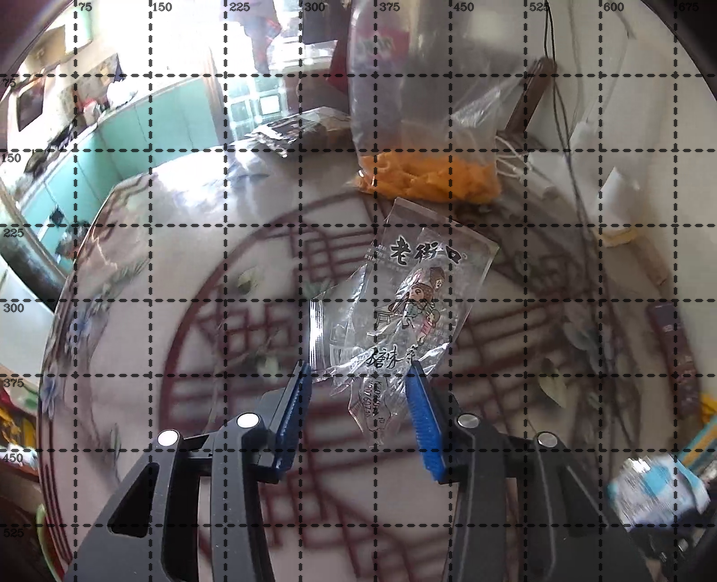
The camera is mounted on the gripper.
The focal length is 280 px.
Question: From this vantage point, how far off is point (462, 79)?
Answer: 200 mm

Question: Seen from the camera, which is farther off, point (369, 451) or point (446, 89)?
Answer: point (446, 89)

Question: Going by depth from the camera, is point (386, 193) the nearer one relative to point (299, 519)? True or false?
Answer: false

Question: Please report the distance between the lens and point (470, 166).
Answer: 256 mm

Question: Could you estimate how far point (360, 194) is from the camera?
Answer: 288 mm

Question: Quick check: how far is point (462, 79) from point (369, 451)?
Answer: 342 mm

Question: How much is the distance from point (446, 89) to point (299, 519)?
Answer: 389 mm

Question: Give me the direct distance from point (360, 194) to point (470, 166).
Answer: 127 mm

